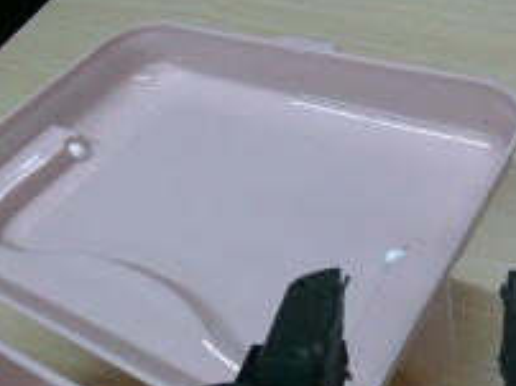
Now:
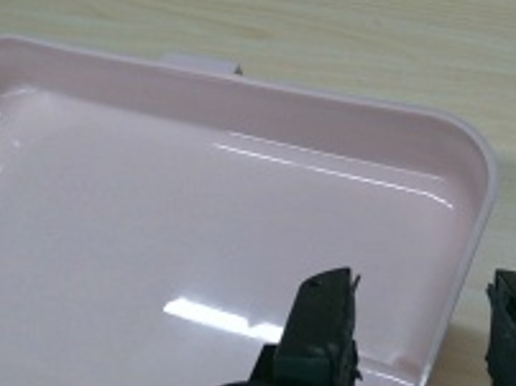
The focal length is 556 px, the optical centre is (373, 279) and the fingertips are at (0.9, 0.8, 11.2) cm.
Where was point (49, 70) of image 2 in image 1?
[189, 49]
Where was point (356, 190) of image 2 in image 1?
[414, 144]
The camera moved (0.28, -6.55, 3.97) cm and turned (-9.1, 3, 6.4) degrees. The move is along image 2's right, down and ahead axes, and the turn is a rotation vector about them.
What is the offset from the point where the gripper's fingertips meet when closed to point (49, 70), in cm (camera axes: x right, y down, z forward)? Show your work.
In image 1: (189, 49)
Lens distortion: small
Without the rotation = (189, 49) rotated by (9.1, -3, -6.4) degrees = (107, -42)
Shift in y = -42 - 70 = -112 px
Pixels from centre = -42 - 279 = -321 px
Depth = (focal length × move down - pixels from centre × move ahead) / shift = (556 × (-6.55) - (-321) × 3.97) / (-112) = (-3641.8 - (-1274.37)) / (-112) = -2367.43 / (-112) = 21.1 cm
Right of the camera ≈ -12.4 cm
Down from the camera ≈ -8.1 cm
From the fingertips = (right, down, depth) - fingertips = (-12.4, -8.1, 21.1) - (0.9, 0.8, 11.2) = (-13.3, -8.9, 9.9) cm
Between the fingers? no
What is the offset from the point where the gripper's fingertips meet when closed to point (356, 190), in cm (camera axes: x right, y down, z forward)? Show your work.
In image 1: (414, 144)
Lens distortion: small
Without the rotation = (414, 144) rotated by (9.1, -3, -6.4) degrees = (365, 44)
Shift in y = 44 - 190 = -146 px
Pixels from centre = 44 - 279 = -235 px
Depth = (focal length × move down - pixels from centre × move ahead) / shift = (556 × (-6.55) - (-235) × 3.97) / (-146) = (-3641.8 - (-932.95)) / (-146) = -2708.85 / (-146) = 18.6 cm
Right of the camera = (x - centre x) × depth / focal length = (356 - 373) × 18.6 / 556 = -0.6 cm
Down from the camera = (y - centre y) × depth / focal length = (190 - 279) × 18.6 / 556 = -3.0 cm
From the fingertips = (right, down, depth) - fingertips = (-0.6, -3.0, 18.6) - (0.9, 0.8, 11.2) = (-1.5, -3.8, 7.4) cm
Between the fingers? no
